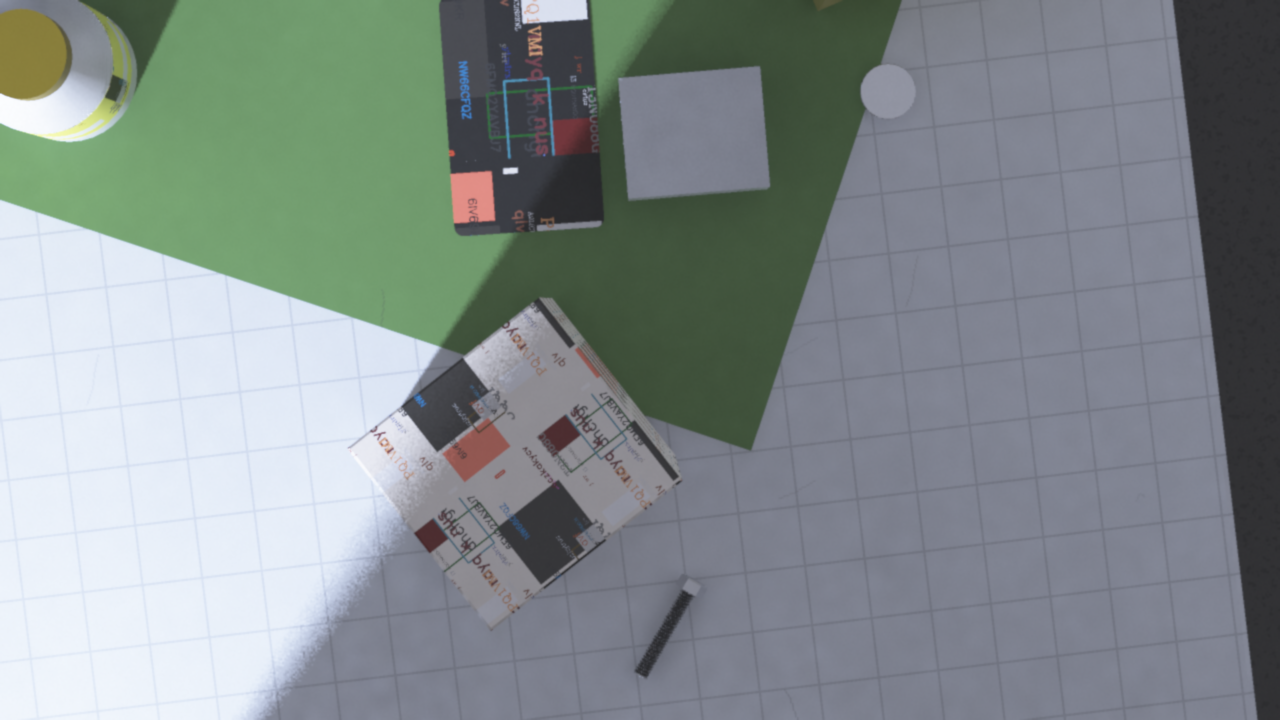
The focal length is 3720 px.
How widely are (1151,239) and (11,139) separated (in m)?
0.412

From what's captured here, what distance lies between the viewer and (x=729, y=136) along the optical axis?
4.292ft

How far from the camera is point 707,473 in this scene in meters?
1.342

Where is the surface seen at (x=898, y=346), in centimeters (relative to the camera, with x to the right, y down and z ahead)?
(9.3, -0.5, 134.1)

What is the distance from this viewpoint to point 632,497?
1.149 m

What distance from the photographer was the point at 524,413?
1148 mm

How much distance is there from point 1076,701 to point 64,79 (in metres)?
0.424

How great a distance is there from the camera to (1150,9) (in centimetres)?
134.0

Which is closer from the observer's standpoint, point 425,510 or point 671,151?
point 425,510

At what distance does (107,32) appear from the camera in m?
1.278

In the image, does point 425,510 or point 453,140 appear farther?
point 453,140

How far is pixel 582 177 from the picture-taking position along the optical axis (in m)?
1.338

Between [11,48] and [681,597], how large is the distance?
1.016 feet

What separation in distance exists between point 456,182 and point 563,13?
72mm

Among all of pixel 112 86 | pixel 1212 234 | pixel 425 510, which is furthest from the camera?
pixel 1212 234

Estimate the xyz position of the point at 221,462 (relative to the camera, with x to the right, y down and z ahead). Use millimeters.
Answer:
(-151, 37, 1341)

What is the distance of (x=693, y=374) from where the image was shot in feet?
4.397
